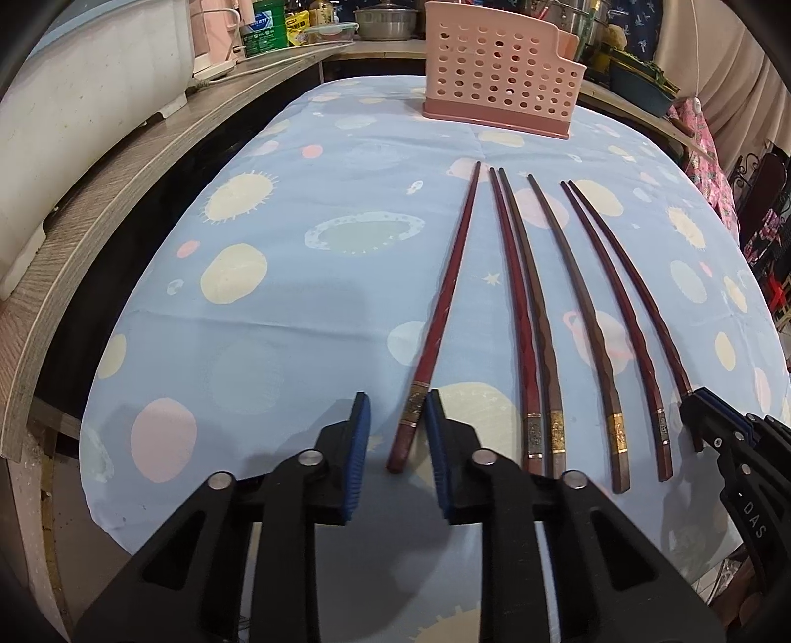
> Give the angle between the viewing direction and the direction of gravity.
31 degrees
